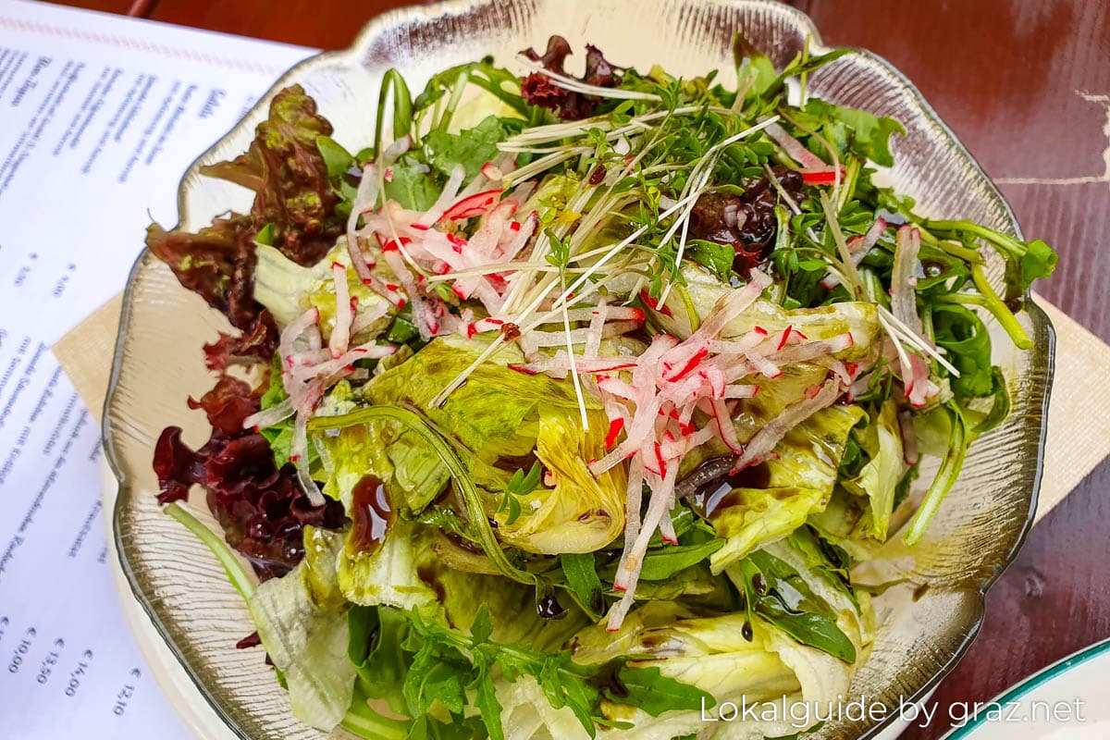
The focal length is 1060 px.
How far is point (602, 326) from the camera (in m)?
0.27
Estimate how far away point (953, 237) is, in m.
0.32
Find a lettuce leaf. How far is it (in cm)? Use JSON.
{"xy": [511, 444], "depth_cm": 25.6}
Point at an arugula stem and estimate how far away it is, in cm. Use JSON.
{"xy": [940, 479], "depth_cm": 29.7}
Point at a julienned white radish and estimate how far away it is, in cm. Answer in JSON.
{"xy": [906, 277], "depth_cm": 29.2}
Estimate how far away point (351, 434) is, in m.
0.28
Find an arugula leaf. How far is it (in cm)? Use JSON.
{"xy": [793, 605], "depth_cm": 28.1}
